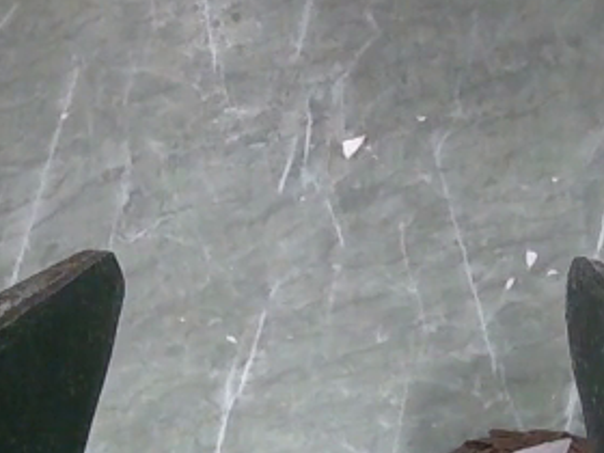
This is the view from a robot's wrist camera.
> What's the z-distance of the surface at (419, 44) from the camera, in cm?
It's roughly 34.4 centimeters from the lens.
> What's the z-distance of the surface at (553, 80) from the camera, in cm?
It's roughly 33.6 centimeters from the lens.
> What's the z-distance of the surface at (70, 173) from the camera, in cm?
It's roughly 36.6 centimeters from the lens.
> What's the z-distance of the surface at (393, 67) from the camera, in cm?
It's roughly 34.6 centimeters from the lens.
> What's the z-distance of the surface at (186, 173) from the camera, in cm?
It's roughly 35.8 centimeters from the lens.
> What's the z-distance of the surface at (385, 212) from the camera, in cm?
It's roughly 34.5 centimeters from the lens.
